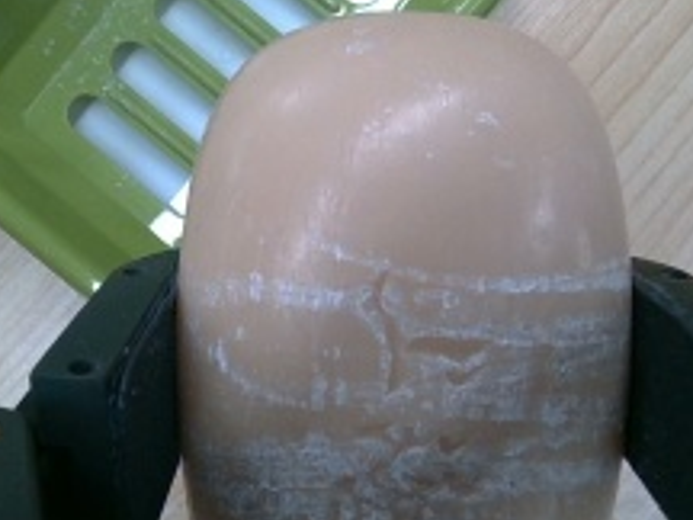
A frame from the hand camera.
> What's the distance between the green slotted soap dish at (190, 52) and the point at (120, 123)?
2.5 cm
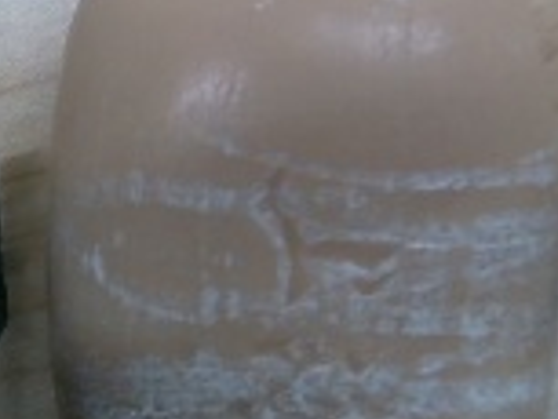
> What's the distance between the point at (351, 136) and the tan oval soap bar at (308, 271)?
1.3 cm
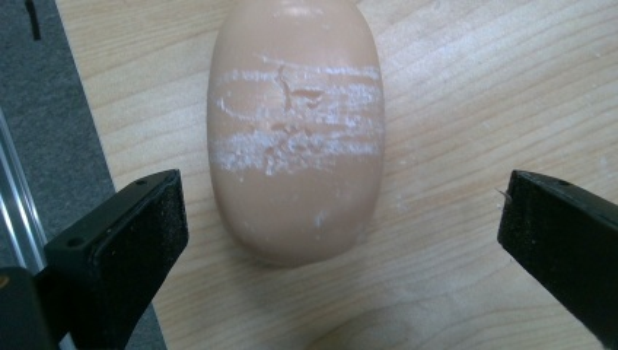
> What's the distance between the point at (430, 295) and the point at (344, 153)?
7.0 cm
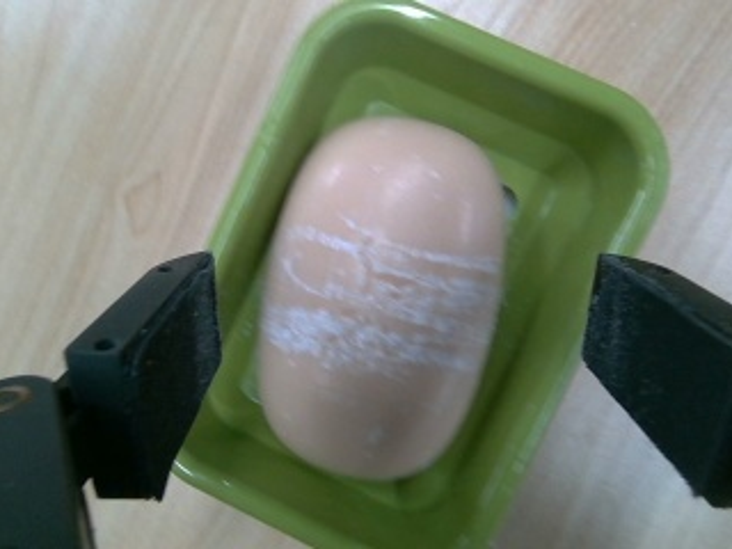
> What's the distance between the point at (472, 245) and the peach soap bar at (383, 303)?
2.4 cm
